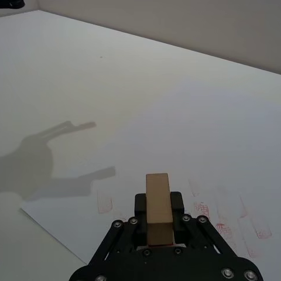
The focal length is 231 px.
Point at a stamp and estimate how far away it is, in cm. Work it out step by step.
Pixel: (158, 204)
Edge pixels: (145, 210), (171, 209)
Apparent size = √((171 − 145)² + (210 − 209)²) = 26 px
True size ≈ 1.7 cm
Depth = focal length × true size / apparent size = 231 × 1.7 / 26 = 15.1 cm
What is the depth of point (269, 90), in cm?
34.7
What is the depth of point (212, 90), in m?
0.349
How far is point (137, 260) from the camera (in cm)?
10.5
